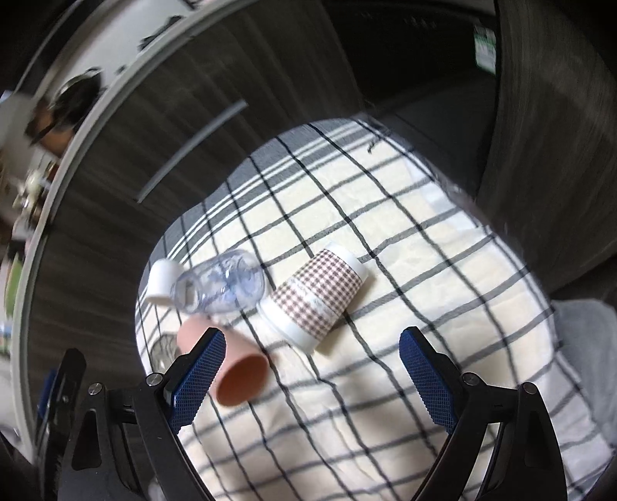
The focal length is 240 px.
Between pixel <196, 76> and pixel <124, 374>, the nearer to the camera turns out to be pixel <196, 76>.
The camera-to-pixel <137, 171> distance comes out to 67.7 cm.
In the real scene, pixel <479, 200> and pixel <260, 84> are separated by 79.4 cm, point to point.
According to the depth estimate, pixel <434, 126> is 52.2 cm from the camera.
